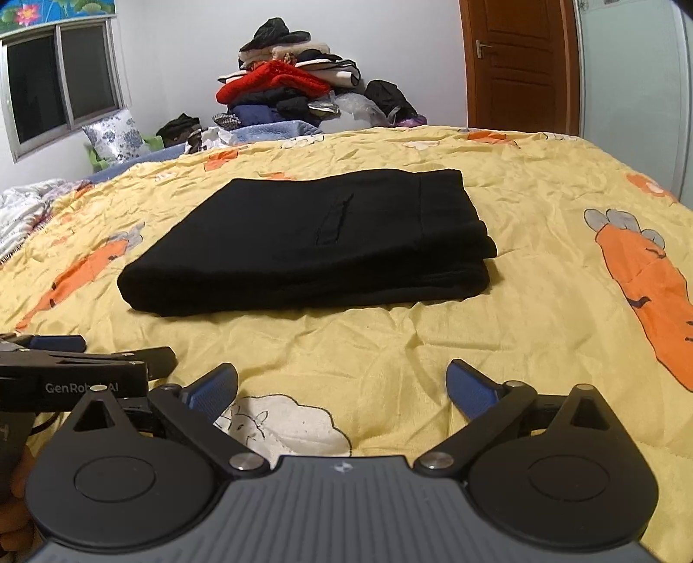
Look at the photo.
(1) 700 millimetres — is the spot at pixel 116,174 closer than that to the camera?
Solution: No
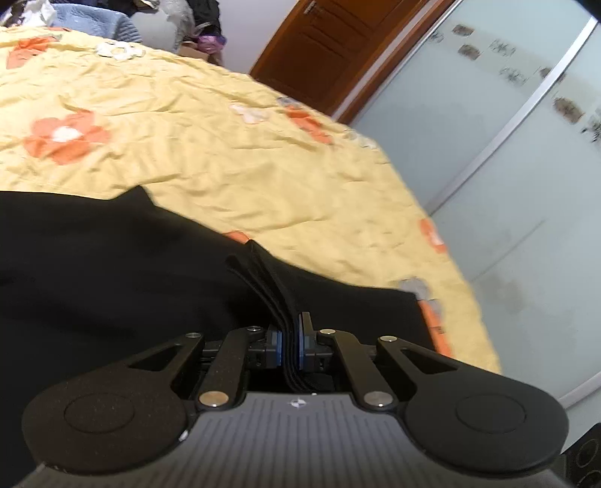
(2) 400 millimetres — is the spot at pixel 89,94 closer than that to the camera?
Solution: Yes
